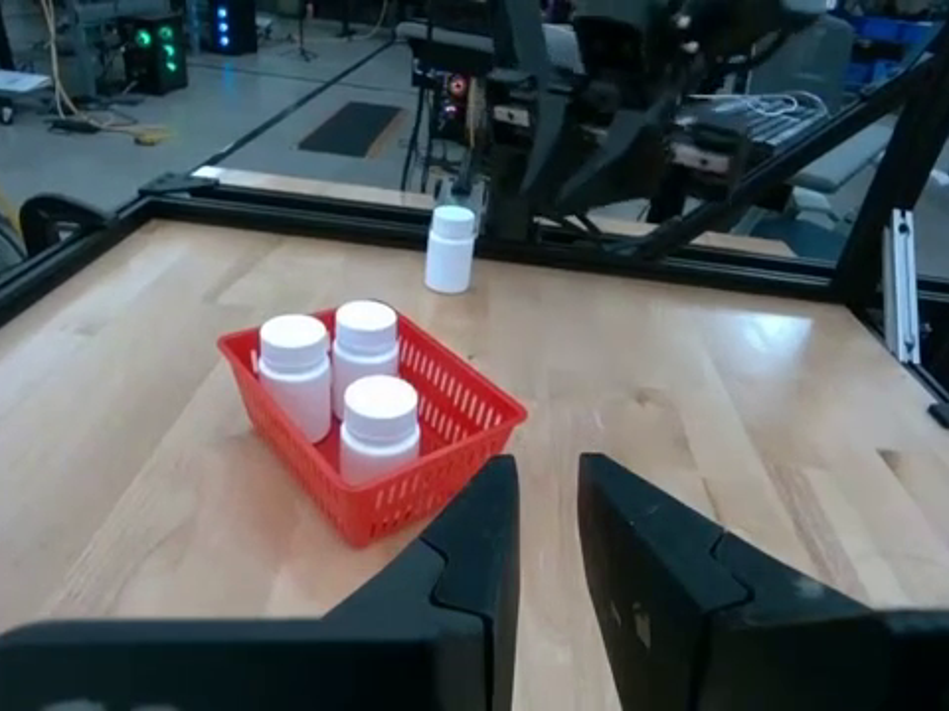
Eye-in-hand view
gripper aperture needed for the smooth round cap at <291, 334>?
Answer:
~3.5 cm
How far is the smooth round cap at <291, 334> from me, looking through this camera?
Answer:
~35.6 cm
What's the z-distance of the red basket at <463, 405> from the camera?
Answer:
~38.0 cm
